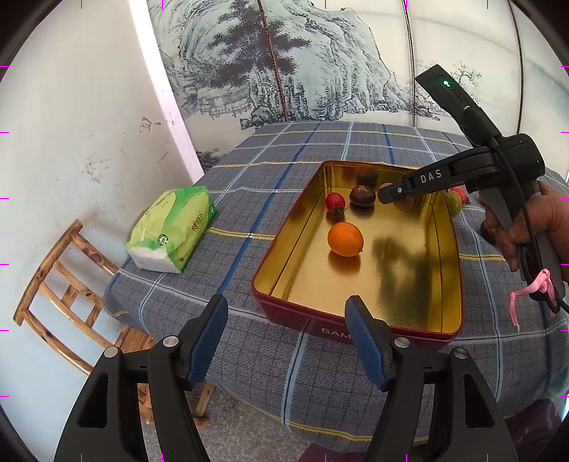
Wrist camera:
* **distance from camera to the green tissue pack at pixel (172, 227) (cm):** 26.0
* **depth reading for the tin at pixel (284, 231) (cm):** 22.4
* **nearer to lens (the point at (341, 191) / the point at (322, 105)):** point at (341, 191)
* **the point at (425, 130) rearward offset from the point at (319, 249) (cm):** 25.8
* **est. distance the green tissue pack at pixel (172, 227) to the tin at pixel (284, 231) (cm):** 15.2
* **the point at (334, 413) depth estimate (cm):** 13.6
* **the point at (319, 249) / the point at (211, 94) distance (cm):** 85.0
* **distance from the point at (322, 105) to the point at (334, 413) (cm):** 85.2
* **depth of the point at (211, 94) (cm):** 72.5
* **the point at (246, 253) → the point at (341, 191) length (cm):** 17.6
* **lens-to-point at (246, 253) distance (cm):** 27.2
